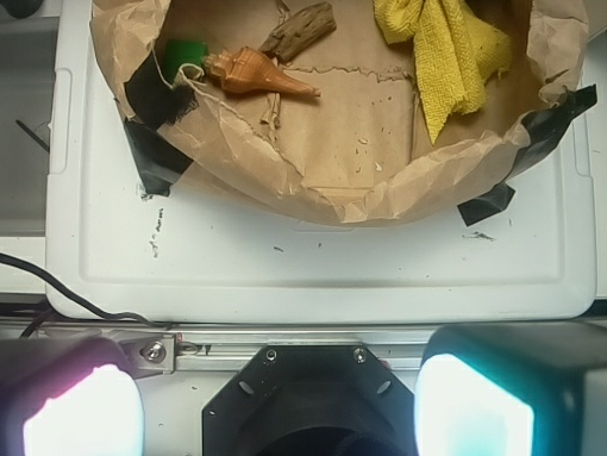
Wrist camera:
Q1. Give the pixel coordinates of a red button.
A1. Can't see any red button.

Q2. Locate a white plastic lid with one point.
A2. 302,267

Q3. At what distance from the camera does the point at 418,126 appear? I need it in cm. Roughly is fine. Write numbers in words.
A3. Twenty-nine centimetres.

